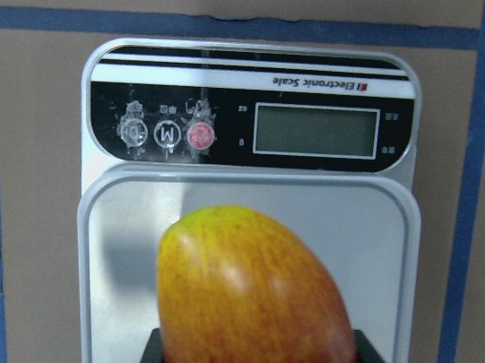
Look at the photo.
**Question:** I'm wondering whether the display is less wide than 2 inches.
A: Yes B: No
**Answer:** A

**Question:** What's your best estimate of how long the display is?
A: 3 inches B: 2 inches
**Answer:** B

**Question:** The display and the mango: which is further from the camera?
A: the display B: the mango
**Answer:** A

